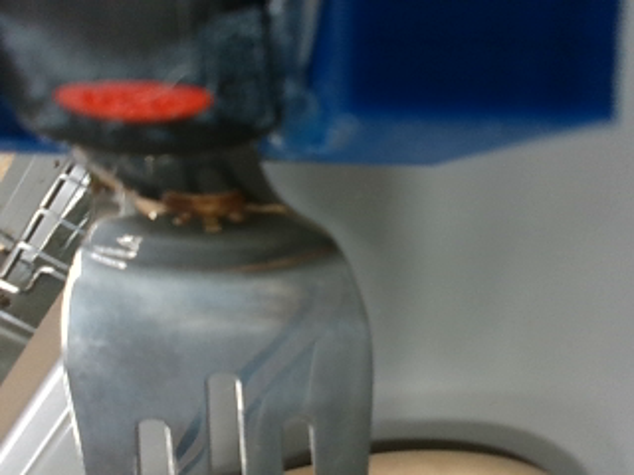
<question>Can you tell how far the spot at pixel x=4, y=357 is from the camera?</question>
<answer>I'd say 10.2 inches.</answer>
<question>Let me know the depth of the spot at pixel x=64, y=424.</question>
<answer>It's about 5.9 inches away.</answer>
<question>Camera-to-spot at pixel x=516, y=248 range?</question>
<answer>5.5 inches, roughly.</answer>
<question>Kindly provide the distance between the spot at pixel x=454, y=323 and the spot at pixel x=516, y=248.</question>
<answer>I get 0.9 inches.</answer>
